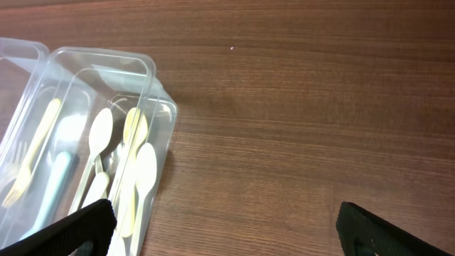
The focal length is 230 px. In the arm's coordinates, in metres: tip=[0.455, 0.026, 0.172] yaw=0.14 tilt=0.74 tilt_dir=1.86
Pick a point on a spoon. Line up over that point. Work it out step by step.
Spoon: at (100, 134)
Where the gripper would land: (246, 202)
Gap right in the picture ≈ -0.191 m
Gap up in the picture ≈ 0.084 m
Picture right, in the arm's axes = (cos(yaw), sin(yaw)) = (cos(0.14), sin(0.14)) = (0.990, 0.140)
Picture up, in the arm's axes = (-sin(yaw), cos(yaw)) = (-0.140, 0.990)
Move = gap right * picture right + gap up * picture up = -0.191 * (0.990, 0.140) + 0.084 * (-0.140, 0.990) = (-0.201, 0.056) m
Target = tip + move = (0.455, 0.026) + (-0.201, 0.056) = (0.254, 0.082) m
Length of the move = sqrt((-0.201)^2 + 0.056^2) = 0.209 m
Lined up already (within 0.02 m)? 0.209 >= 0.02, so no
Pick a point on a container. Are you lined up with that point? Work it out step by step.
Container: at (97, 79)
Where the gripper would land: (246, 202)
Gap right in the picture ≈ -0.189 m
Gap up in the picture ≈ 0.151 m
Picture right, in the arm's axes = (cos(yaw), sin(yaw)) = (cos(0.14), sin(0.14)) = (0.990, 0.140)
Picture up, in the arm's axes = (-sin(yaw), cos(yaw)) = (-0.140, 0.990)
Move = gap right * picture right + gap up * picture up = -0.189 * (0.990, 0.140) + 0.151 * (-0.140, 0.990) = (-0.208, 0.123) m
Target = tip + move = (0.455, 0.026) + (-0.208, 0.123) = (0.247, 0.149) m
Length of the move = sqrt((-0.208)^2 + 0.123^2) = 0.242 m
Lined up (within 0.02 m)? 0.242 >= 0.02, so no
